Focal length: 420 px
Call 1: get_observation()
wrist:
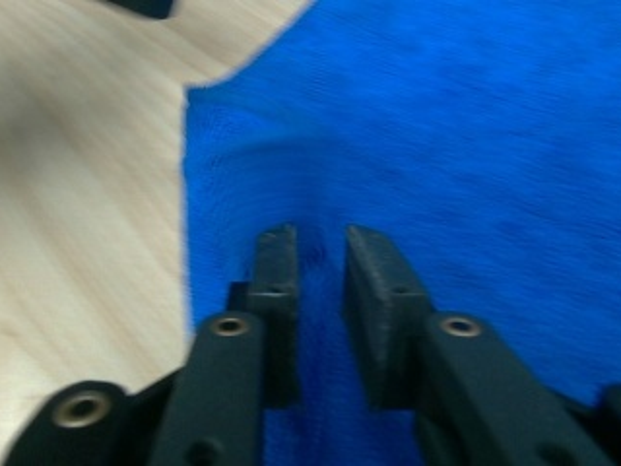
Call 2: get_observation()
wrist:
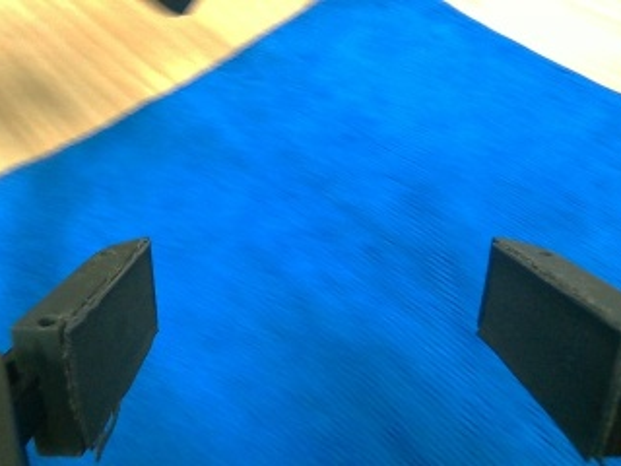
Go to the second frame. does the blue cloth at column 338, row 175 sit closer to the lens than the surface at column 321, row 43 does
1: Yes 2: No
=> 1
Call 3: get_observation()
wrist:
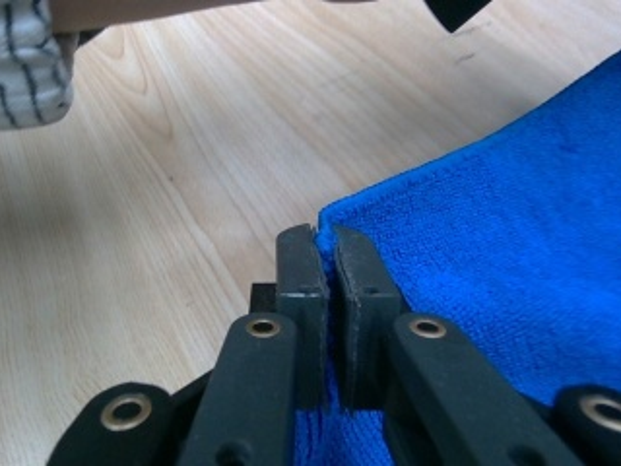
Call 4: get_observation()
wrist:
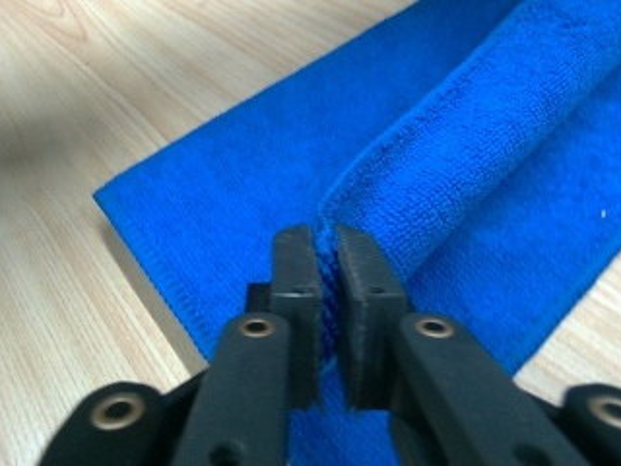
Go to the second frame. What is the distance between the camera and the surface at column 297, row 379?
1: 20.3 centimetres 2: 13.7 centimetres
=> 2
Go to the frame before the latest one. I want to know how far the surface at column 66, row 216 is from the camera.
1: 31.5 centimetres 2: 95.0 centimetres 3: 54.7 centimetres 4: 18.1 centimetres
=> 4
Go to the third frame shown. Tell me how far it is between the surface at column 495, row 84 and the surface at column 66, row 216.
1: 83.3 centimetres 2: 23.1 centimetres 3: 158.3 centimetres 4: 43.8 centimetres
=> 2
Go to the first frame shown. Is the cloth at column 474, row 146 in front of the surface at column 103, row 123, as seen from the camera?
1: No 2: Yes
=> 2
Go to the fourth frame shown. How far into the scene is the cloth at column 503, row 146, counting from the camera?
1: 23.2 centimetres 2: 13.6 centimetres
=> 2
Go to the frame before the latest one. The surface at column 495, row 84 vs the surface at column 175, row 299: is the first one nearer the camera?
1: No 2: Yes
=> 1
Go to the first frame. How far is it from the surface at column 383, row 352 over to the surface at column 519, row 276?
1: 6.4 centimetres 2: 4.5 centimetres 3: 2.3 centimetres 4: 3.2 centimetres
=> 1
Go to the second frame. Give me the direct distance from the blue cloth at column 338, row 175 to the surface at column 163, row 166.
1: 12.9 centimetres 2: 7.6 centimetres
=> 2
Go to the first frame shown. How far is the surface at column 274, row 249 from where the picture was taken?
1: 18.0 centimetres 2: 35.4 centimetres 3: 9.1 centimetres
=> 3
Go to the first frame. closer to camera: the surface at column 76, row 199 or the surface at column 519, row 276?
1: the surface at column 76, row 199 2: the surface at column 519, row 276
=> 2
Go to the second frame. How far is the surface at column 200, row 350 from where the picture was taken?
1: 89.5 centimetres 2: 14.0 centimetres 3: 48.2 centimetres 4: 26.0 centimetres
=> 2
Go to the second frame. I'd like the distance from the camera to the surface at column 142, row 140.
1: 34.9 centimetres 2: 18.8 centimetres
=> 2
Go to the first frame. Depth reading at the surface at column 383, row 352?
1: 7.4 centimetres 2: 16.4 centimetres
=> 1
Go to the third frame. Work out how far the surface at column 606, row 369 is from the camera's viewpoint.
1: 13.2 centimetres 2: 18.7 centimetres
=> 1
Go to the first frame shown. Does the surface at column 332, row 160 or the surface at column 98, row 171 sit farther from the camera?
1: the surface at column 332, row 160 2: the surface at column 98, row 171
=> 2
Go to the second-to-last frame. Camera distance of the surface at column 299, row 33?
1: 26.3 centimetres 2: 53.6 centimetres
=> 1
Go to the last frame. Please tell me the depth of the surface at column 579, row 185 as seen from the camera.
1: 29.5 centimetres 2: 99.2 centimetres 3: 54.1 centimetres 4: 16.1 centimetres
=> 4
